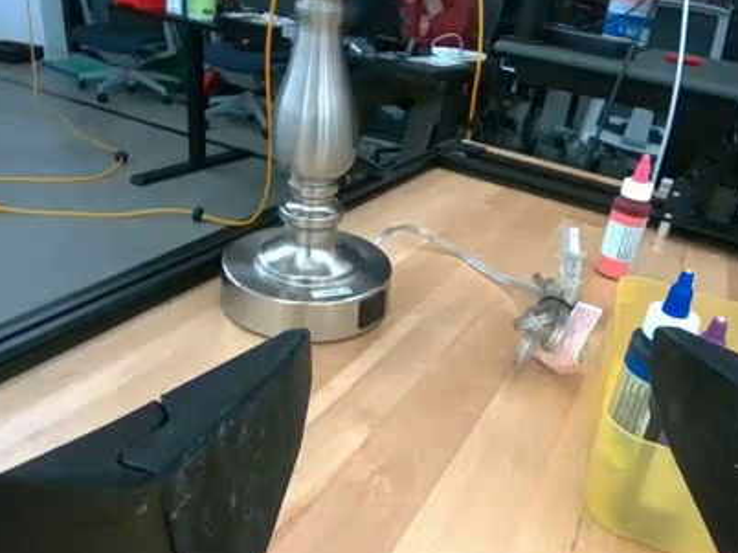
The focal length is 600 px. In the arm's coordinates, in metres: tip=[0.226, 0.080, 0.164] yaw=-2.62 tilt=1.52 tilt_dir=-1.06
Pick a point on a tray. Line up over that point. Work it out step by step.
Tray: at (632, 474)
Going straight down, the gripper lands: below the image
Offset right in the image ≈ 0.102 m
Offset up in the image ≈ 0.115 m
Image right, in the arm's axes = (cos(yaw), sin(yaw)) = (cos(-2.62), sin(-2.62)) = (-0.867, -0.498)
Image up, in the arm's axes = (-sin(yaw), cos(yaw)) = (0.498, -0.867)
Move = offset right × image right + offset up × image up = 0.102 × (-0.867, -0.498) + 0.115 × (0.498, -0.867) = (-0.031, -0.151) m
Target = tip + move = (0.226, 0.080) + (-0.031, -0.151) = (0.195, -0.071) m
Distance to move = √((-0.031)² + (-0.151)²) = 0.154 m
Lined up before the move (within 0.02 m)? 0.154 ≥ 0.02, so no
